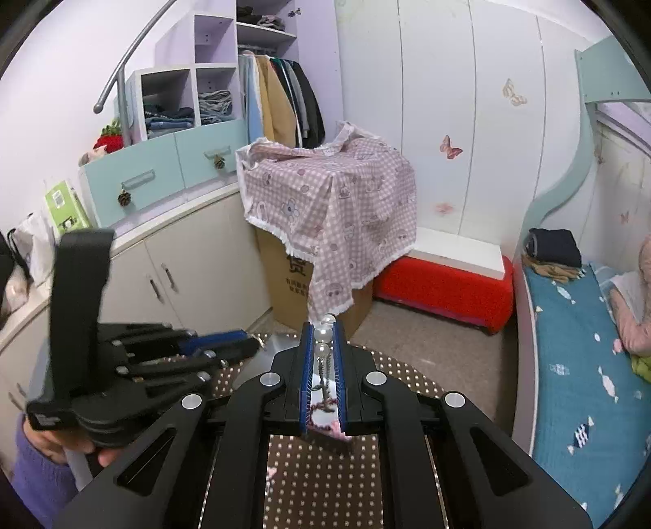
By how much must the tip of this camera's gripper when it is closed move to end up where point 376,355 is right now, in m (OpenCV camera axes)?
(0.080, 0.085, 0.215)

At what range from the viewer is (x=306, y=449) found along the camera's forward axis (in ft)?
0.770

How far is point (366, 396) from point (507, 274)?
136.2cm

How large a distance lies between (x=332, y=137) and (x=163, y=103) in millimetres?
961

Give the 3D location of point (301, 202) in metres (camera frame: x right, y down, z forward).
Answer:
(-0.066, -0.232, 0.834)

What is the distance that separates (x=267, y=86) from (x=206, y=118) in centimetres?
33.7

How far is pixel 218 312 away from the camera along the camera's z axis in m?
1.056

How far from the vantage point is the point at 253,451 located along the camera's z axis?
46 millimetres

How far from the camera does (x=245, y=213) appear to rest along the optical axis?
0.973 meters

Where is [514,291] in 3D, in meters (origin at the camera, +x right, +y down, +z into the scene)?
(1.016, 0.109, 1.030)

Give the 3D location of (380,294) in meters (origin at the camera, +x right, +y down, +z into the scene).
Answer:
(0.337, 0.131, 1.398)

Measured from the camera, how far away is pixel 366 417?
0.063m

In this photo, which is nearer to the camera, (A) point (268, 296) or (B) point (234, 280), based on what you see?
(B) point (234, 280)

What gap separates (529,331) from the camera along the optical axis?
2.289 feet

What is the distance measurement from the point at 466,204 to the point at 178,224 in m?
1.401

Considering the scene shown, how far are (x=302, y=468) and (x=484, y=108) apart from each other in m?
1.497

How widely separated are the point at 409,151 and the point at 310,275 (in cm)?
88.6

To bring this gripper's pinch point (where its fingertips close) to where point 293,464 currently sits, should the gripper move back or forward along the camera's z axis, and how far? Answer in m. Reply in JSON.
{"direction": "forward", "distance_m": 0.089}

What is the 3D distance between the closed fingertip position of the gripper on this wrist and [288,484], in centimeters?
20.7

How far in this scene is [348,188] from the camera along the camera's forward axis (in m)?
0.812

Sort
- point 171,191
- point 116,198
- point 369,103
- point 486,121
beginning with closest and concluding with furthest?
1. point 116,198
2. point 171,191
3. point 486,121
4. point 369,103

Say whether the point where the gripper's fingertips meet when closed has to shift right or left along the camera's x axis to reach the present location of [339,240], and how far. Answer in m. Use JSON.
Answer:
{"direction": "right", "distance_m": 0.062}

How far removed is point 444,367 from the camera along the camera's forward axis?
1043 mm

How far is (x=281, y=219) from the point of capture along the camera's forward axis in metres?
0.937

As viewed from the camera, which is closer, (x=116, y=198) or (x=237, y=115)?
(x=116, y=198)

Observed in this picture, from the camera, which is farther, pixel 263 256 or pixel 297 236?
pixel 263 256

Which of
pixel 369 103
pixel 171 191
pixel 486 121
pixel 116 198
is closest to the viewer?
pixel 116 198
